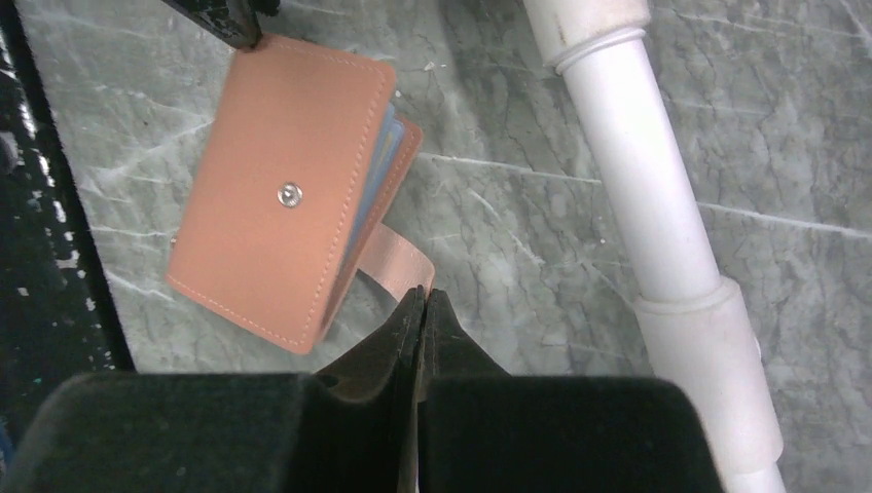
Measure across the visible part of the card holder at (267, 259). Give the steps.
Actual size ≈ 10.3 cm
Edge pixels: (276, 344), (367, 58)
Size in pixels = √((367 − 276)² + (344 − 58)²) = 300 px
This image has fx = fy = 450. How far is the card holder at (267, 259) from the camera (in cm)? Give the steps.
Distance = focal length × actual size / size in pixels = 450 × 10.3 / 300 = 15.4 cm
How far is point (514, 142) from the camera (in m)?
0.19
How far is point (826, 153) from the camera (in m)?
0.19
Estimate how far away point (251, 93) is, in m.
0.16
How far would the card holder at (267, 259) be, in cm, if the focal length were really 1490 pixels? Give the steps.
Distance = focal length × actual size / size in pixels = 1490 × 10.3 / 300 = 51.2 cm
